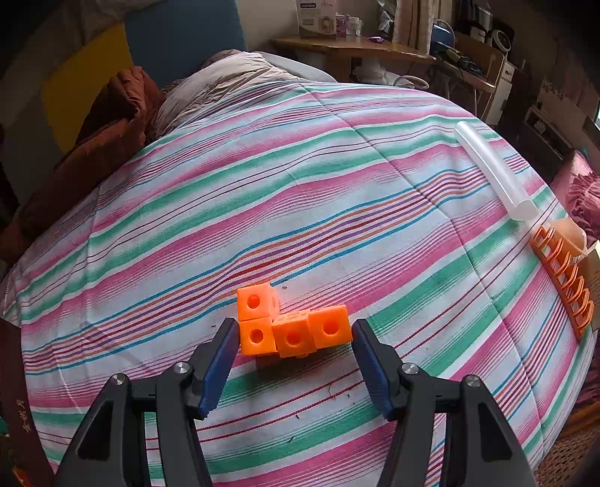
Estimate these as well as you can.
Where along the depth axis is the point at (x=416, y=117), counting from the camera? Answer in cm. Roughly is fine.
25
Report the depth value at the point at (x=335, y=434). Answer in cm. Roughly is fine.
10
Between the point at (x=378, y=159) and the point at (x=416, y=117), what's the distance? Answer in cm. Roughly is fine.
14
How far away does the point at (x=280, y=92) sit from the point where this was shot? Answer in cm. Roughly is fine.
29
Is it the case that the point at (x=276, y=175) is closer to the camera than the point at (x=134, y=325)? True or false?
False
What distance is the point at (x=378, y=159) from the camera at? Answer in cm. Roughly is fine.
20
